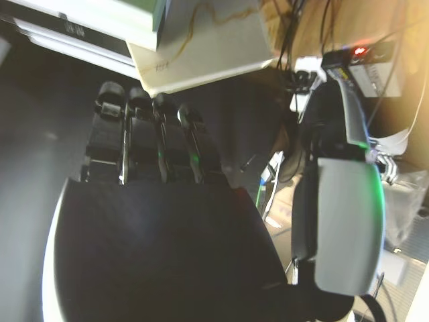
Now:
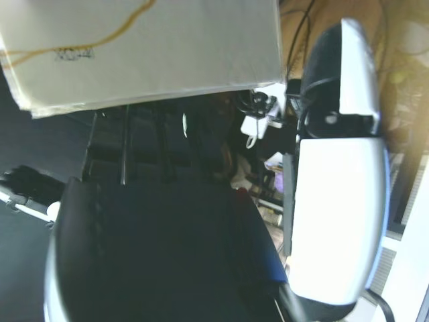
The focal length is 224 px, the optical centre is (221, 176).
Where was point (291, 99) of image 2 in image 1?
[328, 70]
